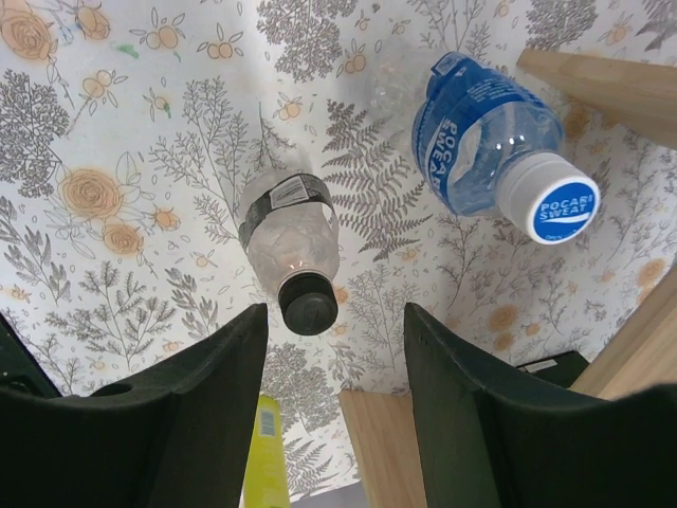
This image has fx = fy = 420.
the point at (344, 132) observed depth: 0.332 meters
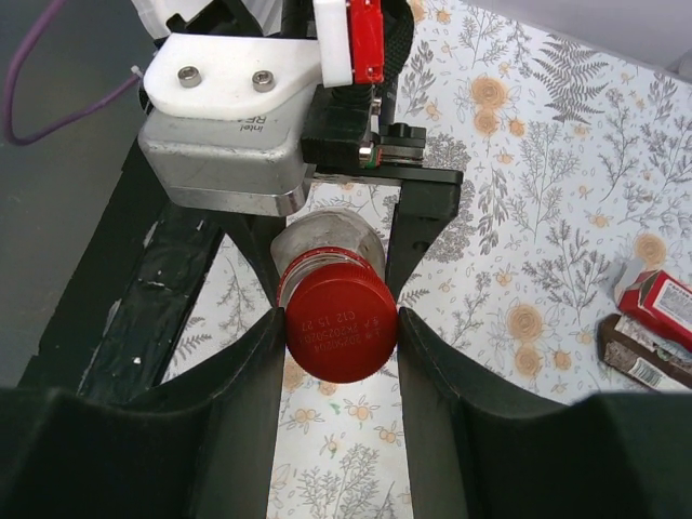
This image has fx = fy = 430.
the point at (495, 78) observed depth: 0.524 meters
